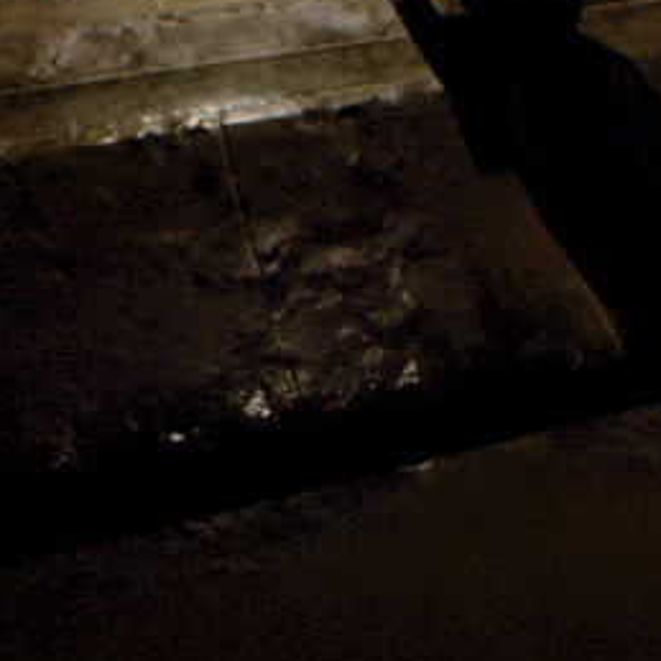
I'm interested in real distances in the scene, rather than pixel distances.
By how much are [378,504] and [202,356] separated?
2.79ft

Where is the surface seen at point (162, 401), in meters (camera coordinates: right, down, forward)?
(-0.60, 0.28, 2.93)

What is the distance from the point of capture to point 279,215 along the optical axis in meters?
3.38

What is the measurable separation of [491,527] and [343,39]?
7.38 ft

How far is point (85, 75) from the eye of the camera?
3636 millimetres

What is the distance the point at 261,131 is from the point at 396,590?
1.89m

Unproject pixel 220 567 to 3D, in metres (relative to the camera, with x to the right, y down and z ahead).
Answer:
(-0.37, 0.80, 2.64)

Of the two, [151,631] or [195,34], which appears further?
[195,34]

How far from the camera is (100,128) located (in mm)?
3402

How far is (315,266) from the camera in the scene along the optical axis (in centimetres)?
332

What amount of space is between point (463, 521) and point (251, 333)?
1059 millimetres

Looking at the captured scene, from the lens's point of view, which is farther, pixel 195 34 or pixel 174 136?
pixel 195 34

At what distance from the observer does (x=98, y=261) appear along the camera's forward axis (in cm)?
322

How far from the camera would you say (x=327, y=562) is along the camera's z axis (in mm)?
2657

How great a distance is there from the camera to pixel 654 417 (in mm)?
3088

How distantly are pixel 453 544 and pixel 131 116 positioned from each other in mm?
2087

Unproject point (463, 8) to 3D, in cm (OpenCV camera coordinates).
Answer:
(54, -123, 357)

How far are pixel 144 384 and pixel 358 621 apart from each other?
1.15 metres

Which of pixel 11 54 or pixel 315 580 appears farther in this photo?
pixel 11 54

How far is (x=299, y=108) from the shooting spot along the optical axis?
352 cm

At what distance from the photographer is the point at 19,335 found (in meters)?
3.06

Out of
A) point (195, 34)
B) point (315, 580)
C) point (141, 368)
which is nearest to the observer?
point (315, 580)

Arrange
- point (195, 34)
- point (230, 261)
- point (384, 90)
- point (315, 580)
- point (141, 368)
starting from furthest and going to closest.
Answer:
point (195, 34) → point (384, 90) → point (230, 261) → point (141, 368) → point (315, 580)
